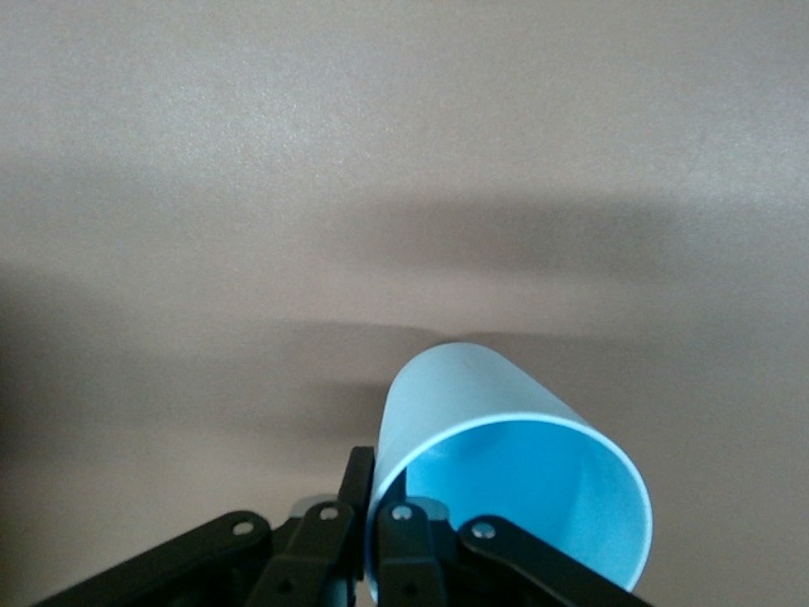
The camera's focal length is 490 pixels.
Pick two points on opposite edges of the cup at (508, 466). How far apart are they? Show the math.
Actual span ≈ 6.9 cm
Endpoints: (374, 471), (632, 463)
Span in the image = √((632 − 374)² + (471 − 463)²) = 258 px
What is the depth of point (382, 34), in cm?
18.9
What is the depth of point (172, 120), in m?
0.199
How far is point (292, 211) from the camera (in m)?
0.207
